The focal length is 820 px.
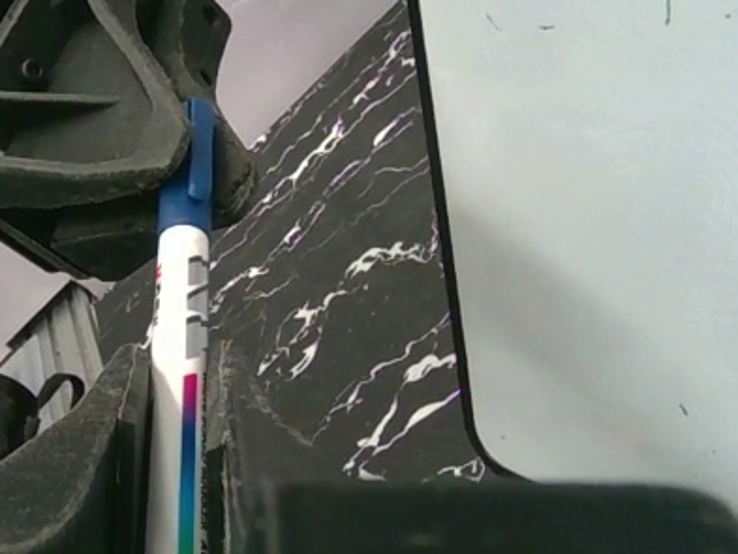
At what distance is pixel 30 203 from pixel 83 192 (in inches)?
1.00

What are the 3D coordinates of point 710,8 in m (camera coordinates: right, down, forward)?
(0.083, -0.067, 0.218)

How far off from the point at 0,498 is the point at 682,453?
0.238 m

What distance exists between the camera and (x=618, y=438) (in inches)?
11.32

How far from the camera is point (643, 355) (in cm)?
27.0

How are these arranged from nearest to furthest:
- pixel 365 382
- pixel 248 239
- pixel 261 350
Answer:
1. pixel 365 382
2. pixel 261 350
3. pixel 248 239

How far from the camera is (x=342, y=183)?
0.600 metres

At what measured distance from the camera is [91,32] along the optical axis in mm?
210

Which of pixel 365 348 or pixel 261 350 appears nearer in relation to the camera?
pixel 365 348

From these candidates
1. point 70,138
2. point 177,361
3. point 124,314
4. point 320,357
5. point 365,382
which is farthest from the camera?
point 124,314

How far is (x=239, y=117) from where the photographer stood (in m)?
0.756

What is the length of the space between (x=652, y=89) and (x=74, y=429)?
0.634ft

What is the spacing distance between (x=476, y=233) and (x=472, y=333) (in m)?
0.044

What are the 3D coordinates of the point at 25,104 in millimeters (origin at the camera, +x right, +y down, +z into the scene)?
(-87, -44, 194)

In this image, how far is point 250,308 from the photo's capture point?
569 mm

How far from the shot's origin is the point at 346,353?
485mm

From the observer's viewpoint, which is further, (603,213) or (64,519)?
(603,213)

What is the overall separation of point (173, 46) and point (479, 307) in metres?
0.157

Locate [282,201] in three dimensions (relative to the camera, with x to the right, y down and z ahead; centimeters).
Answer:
(-6.9, -5.9, 63.3)

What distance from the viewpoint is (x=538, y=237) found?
28.7cm

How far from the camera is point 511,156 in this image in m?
0.286

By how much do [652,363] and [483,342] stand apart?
7.4 cm
